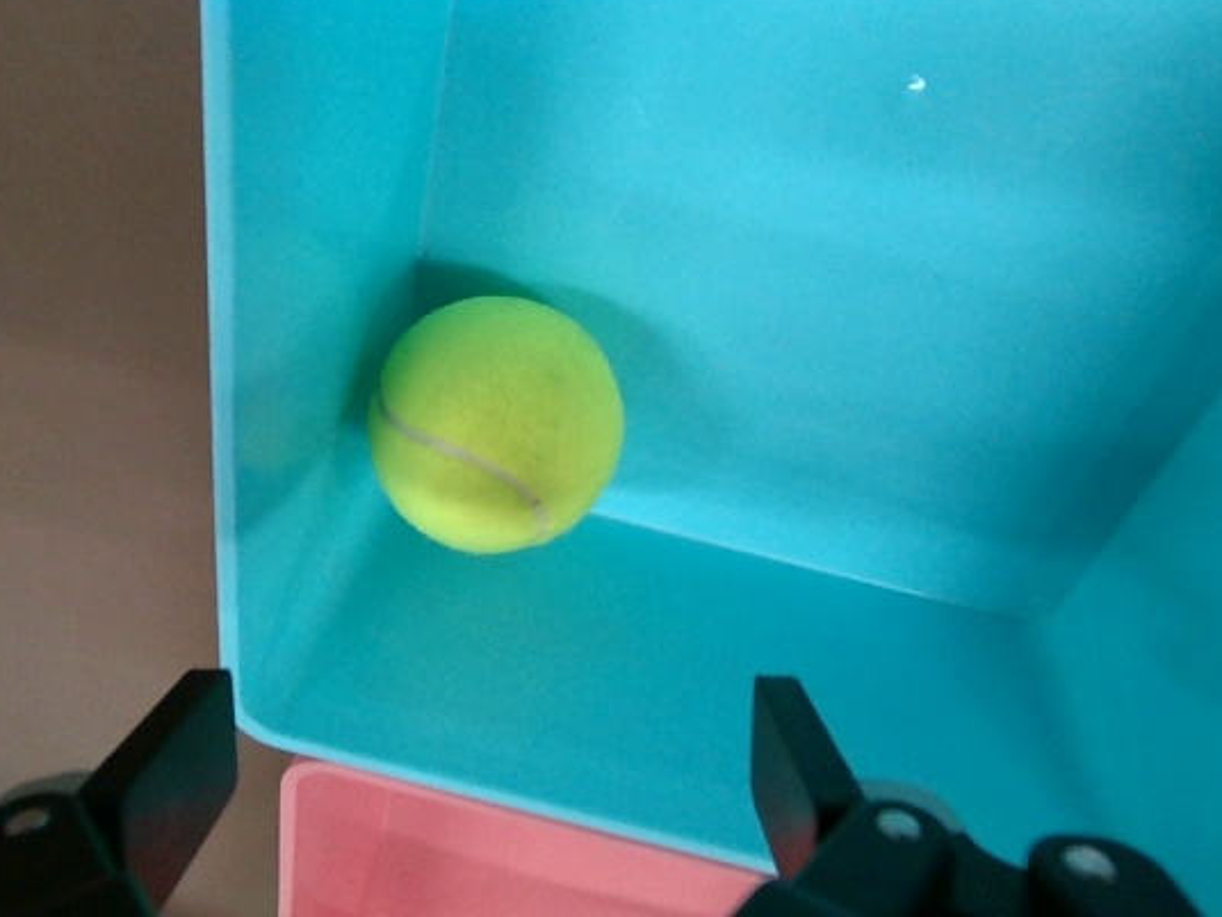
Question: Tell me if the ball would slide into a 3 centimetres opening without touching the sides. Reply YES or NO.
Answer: NO

